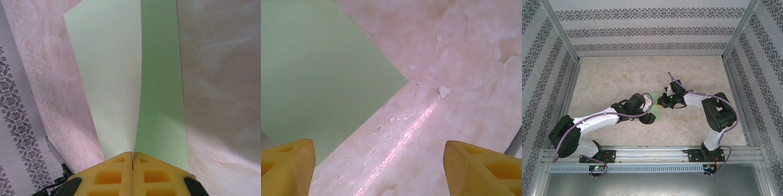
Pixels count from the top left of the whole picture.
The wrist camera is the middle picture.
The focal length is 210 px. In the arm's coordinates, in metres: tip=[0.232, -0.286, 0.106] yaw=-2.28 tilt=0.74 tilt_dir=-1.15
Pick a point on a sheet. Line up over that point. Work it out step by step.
Sheet: at (290, 62)
Spot straight below the gripper: (340, 134)
Error right in the picture ≈ -0.042 m
Error up in the picture ≈ 0.049 m
Picture right, in the arm's axes = (cos(yaw), sin(yaw)) = (cos(-2.28), sin(-2.28)) = (-0.651, -0.759)
Picture up, in the arm's axes = (-sin(yaw), cos(yaw)) = (0.759, -0.651)
Move = error right * picture right + error up * picture up = -0.042 * (-0.651, -0.759) + 0.049 * (0.759, -0.651) = (0.065, 0.000) m
Goal = tip + move = (0.232, -0.286) + (0.065, 0.000) = (0.297, -0.286) m
Distance to move = sqrt(0.065^2 + 0.000^2) = 0.065 m
Lined up to begin with (within 0.02 m)? 0.065 >= 0.02, so no
